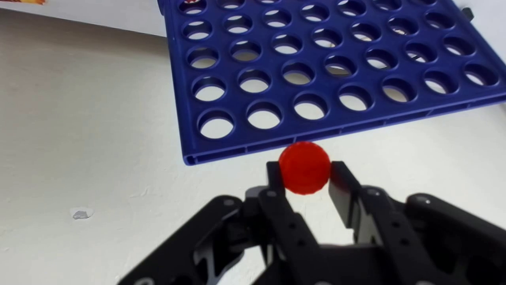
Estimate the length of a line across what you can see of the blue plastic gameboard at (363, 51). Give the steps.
Actual size ≈ 25.7 cm
Opposite edges: (173, 83), (479, 33)
Size in the image = sqrt((479 - 173)^2 + (83 - 33)^2) = 310 px
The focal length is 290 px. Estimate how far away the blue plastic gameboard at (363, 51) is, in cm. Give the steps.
Distance from the camera = focal length * actual size / size in the image = 290 * 25.7 / 310 = 24.0 cm
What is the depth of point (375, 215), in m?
0.102
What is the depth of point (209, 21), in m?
0.243
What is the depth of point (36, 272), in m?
0.256
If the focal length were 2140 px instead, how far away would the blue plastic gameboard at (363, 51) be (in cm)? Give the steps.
Distance from the camera = focal length * actual size / size in the image = 2140 * 25.7 / 310 = 177.4 cm
